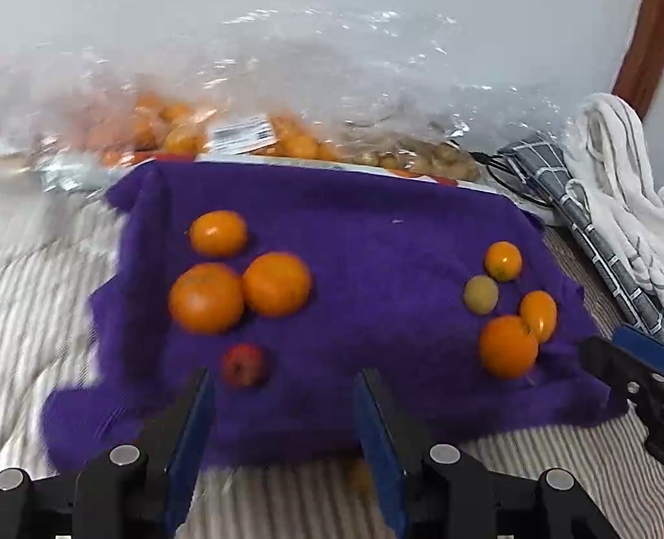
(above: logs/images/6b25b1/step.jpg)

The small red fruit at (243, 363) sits 190mm from the camera.
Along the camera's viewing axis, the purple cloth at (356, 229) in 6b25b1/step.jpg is 319mm out.
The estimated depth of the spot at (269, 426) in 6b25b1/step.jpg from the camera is 158mm.
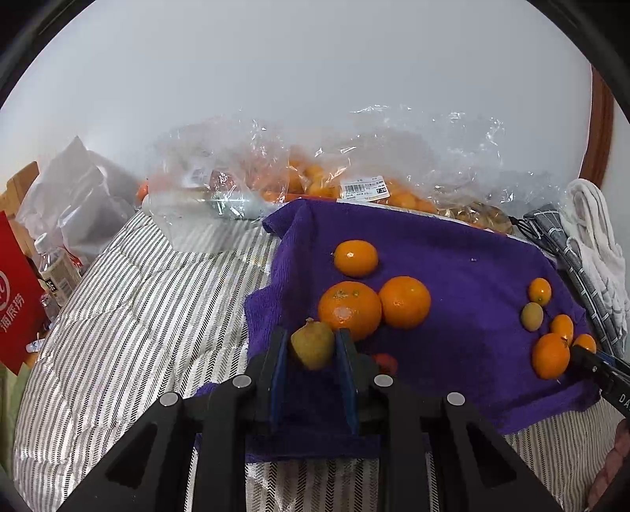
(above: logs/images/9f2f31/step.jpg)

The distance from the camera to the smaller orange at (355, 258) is 187mm.
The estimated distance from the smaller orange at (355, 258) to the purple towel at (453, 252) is 133mm.
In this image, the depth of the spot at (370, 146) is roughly 284mm.
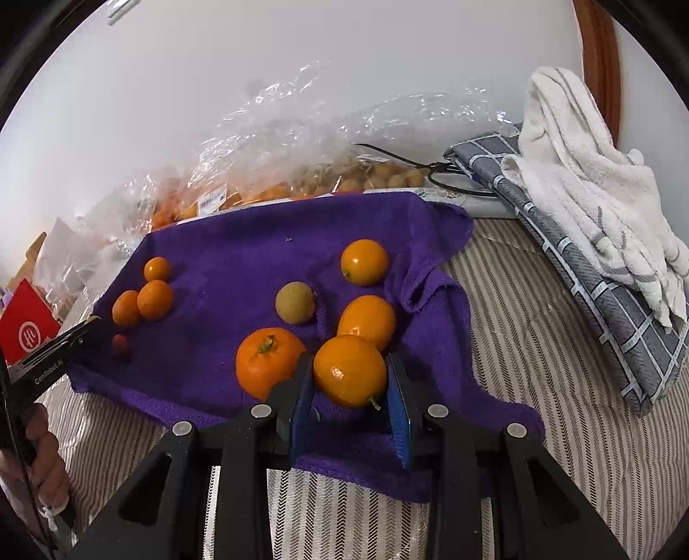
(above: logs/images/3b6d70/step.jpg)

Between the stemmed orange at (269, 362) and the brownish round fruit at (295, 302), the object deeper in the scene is the brownish round fruit.
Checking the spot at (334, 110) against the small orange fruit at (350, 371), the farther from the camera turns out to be the spot at (334, 110).
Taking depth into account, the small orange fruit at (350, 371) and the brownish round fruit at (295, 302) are 77mm apart.
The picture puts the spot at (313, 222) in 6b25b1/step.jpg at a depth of 310mm.
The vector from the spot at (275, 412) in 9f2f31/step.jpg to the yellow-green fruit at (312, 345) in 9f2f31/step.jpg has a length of 41mm.
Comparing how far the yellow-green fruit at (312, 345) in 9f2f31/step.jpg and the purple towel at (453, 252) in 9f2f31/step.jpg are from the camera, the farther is the purple towel.
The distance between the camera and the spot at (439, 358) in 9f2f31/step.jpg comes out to 147mm.
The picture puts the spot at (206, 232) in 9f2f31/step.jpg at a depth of 243mm.
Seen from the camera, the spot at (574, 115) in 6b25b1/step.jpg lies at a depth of 440mm.
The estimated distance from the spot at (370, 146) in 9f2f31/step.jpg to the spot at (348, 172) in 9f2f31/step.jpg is 53mm.
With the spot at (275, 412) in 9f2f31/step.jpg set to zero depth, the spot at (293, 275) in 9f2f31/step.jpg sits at 90mm.
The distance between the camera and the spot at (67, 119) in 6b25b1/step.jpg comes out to 260mm.
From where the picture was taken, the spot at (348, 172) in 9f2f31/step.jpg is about 284mm away.
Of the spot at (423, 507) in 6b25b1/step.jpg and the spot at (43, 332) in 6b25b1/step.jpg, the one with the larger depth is the spot at (43, 332) in 6b25b1/step.jpg.
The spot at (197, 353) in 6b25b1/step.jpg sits 206mm from the camera.
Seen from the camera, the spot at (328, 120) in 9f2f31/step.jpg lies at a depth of 298mm.
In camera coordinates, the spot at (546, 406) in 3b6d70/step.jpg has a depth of 113mm.
